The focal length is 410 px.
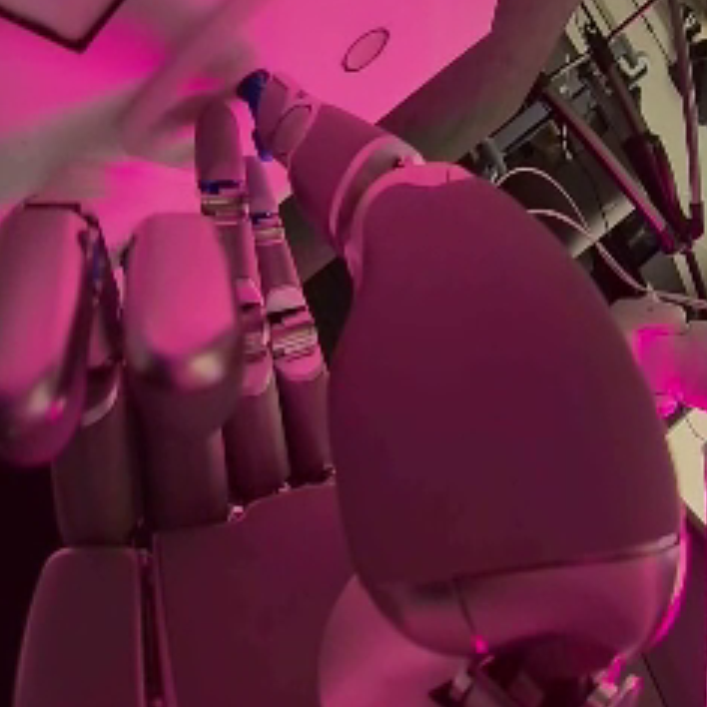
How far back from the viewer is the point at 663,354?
412mm

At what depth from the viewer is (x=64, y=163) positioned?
99mm

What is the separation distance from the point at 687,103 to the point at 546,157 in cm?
90.6

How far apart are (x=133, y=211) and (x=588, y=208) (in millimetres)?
1521

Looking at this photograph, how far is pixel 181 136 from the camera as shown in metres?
0.122

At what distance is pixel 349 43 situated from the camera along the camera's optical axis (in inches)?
5.16

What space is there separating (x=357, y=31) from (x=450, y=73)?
15.9cm

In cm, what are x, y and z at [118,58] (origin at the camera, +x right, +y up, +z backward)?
(-6.2, 5.8, -8.0)

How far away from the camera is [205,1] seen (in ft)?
0.267

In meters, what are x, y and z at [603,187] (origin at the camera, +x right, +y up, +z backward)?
(0.916, 0.445, -1.232)

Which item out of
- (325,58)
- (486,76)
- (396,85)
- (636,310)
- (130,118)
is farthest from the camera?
(636,310)

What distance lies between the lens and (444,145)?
0.457 m

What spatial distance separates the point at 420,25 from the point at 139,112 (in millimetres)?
128

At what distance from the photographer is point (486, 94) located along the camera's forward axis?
1.211ft

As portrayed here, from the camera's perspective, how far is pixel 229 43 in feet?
0.310

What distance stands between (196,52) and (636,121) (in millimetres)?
753

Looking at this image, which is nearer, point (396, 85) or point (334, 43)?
point (334, 43)

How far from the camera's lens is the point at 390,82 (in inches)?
7.55

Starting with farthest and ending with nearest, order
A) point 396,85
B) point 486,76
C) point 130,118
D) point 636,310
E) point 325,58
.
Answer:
point 636,310, point 486,76, point 396,85, point 325,58, point 130,118

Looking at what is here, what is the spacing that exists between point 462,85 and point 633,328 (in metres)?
0.334

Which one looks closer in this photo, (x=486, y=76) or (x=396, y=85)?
(x=396, y=85)

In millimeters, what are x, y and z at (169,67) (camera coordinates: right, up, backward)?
(-54, 63, -94)
